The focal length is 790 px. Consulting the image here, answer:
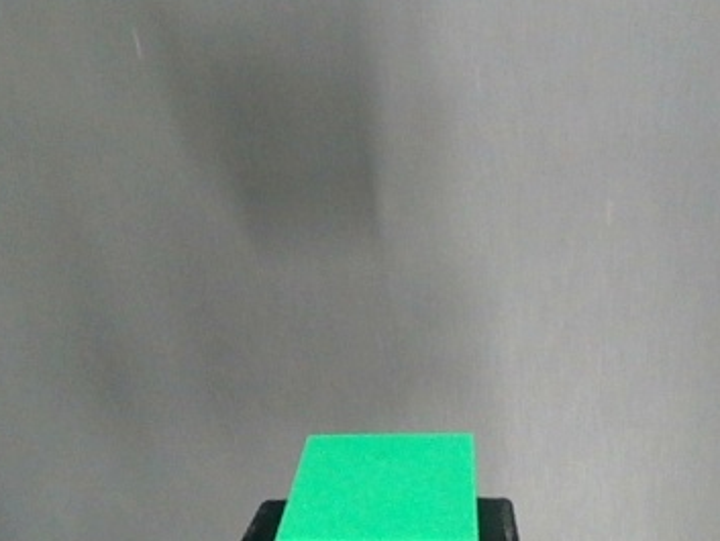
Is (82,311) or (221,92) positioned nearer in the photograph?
(221,92)

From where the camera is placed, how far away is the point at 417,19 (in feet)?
0.663

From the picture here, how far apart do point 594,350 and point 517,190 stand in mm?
57

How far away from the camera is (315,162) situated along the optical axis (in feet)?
0.720

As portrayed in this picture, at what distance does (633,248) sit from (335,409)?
0.341 feet

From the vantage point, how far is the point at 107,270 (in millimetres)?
236

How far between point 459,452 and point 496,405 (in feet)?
0.300

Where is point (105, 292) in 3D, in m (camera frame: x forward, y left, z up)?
(0.239, 0.074, -0.007)

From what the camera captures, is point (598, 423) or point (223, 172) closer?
point (223, 172)

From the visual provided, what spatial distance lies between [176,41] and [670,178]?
0.451ft

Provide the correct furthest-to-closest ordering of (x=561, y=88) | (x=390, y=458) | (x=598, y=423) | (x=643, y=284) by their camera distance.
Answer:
(x=598, y=423)
(x=643, y=284)
(x=561, y=88)
(x=390, y=458)

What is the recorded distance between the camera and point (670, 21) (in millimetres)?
198

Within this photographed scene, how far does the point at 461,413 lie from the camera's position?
0.249 meters

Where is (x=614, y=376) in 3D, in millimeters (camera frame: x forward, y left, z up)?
(240, -80, -33)

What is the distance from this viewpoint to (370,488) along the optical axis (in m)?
0.150

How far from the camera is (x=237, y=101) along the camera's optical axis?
0.214 meters

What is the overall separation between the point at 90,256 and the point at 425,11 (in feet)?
0.384

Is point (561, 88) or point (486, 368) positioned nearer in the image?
point (561, 88)

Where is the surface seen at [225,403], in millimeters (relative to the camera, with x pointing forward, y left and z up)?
(252, 42, -42)

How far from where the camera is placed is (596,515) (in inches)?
10.33

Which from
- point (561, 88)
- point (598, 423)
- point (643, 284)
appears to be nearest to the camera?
point (561, 88)

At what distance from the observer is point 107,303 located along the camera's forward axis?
0.240m

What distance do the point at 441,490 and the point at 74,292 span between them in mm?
139
